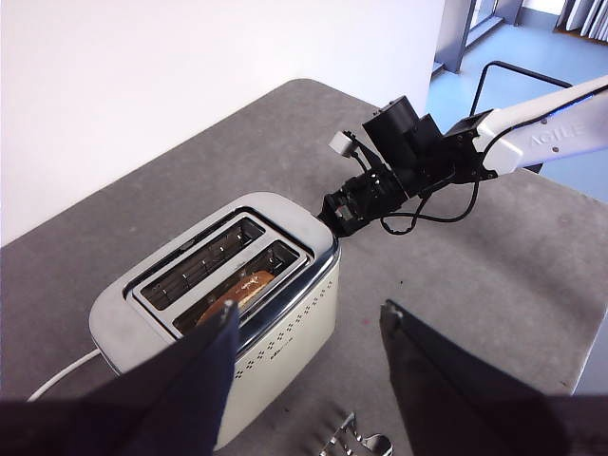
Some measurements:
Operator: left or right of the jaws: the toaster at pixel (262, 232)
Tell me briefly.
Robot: With the gripper as reference, the toaster at pixel (262, 232) sits to the left.
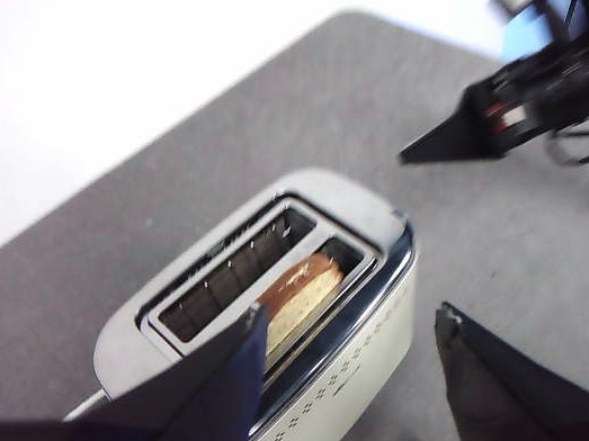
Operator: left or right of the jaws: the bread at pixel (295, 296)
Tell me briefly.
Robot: With the gripper as reference, the bread at pixel (295, 296) sits to the left.
